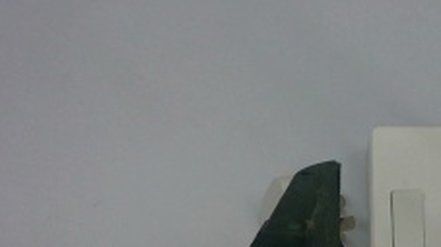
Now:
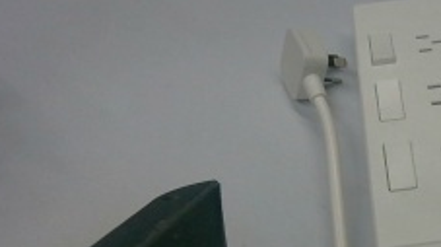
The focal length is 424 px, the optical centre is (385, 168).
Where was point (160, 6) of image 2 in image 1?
[94, 46]
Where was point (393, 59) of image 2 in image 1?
out of view
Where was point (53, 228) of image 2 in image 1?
out of view
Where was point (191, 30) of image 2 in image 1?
[137, 99]
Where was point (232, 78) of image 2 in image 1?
[190, 204]
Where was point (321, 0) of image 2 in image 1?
[324, 77]
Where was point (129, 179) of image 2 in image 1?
out of view
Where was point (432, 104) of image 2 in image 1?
out of view
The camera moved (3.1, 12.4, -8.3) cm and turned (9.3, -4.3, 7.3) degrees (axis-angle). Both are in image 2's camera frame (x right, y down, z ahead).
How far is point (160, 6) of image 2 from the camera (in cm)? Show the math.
Same point in image 1: (94, 46)
Lens distortion: small
With the camera's turn undone = (94, 46) rotated by (-9.3, 4.3, -7.3) degrees = (137, 154)
Parallax in y = 154 - 6 = 148 px
Pixels from centre = 154 - 168 = -14 px
Depth = (focal length × move down - pixels from centre × move ahead) / parallax = (424 × 12.4 - (-14) × (-8.3)) / 148 = (5257.6 - 116.2) / 148 = 5141.4 / 148 = 34.7 cm
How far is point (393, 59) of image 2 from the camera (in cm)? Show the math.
Same point in image 1: out of view, so can't triangulate
Depth ≈ 25.2 cm
